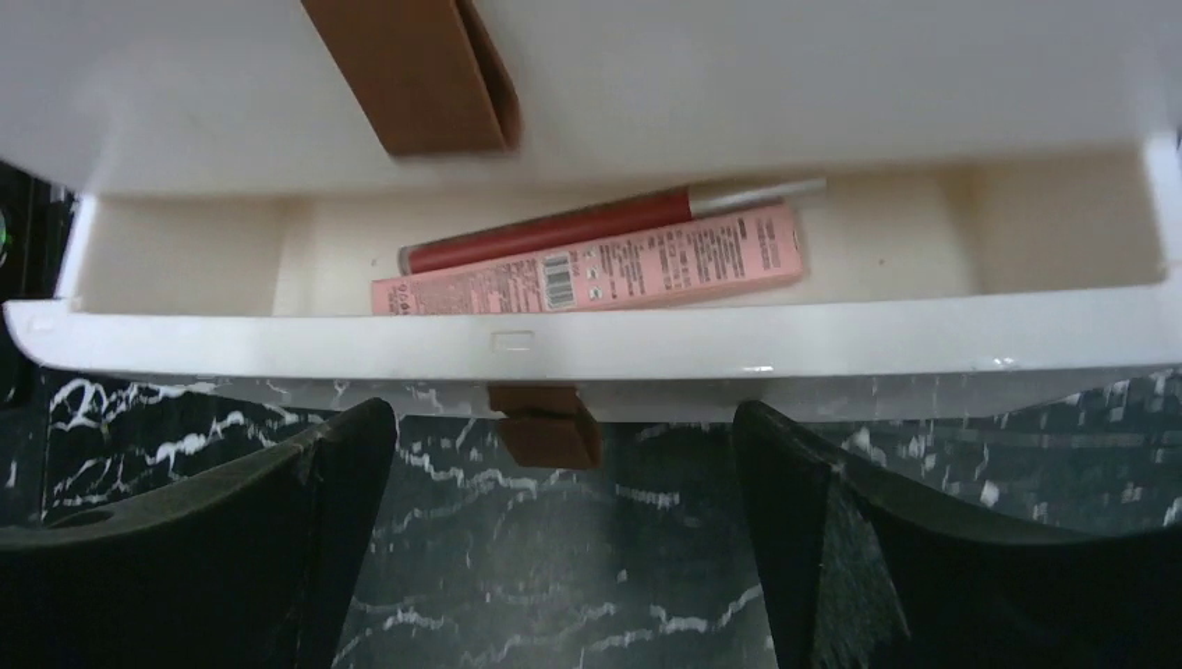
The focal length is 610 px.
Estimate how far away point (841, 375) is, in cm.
11.5
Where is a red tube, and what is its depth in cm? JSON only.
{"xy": [646, 212], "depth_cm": 18.2}
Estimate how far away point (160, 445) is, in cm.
30.9
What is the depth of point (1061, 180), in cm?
13.4
